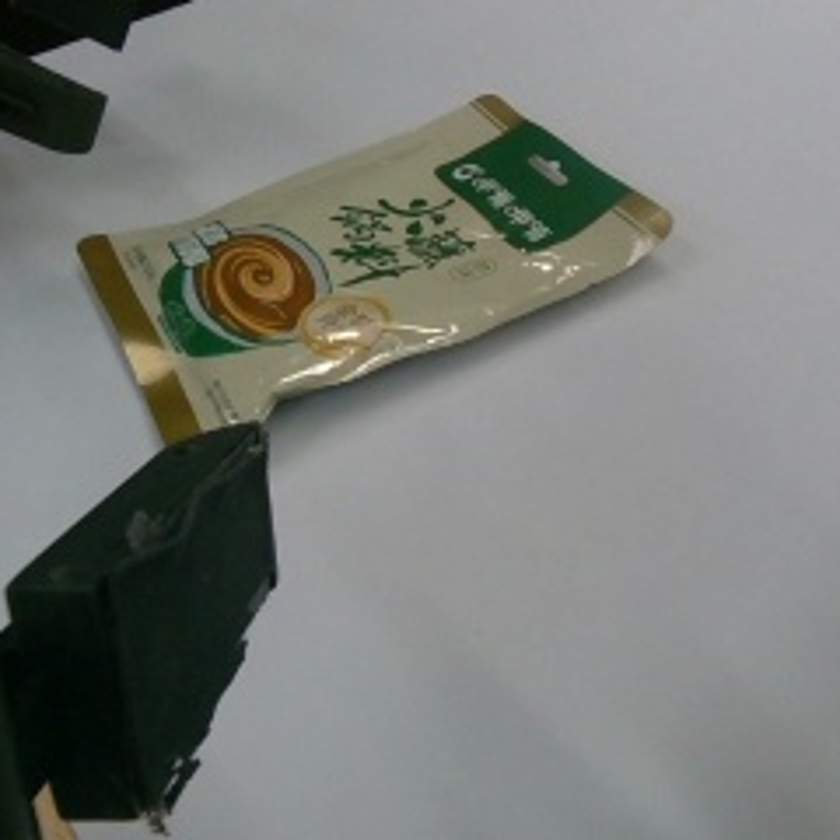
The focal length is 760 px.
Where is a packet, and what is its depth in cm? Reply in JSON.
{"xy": [372, 260], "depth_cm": 26.7}
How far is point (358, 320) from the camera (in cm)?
24.7
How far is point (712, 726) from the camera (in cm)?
18.3
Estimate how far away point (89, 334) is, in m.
0.266
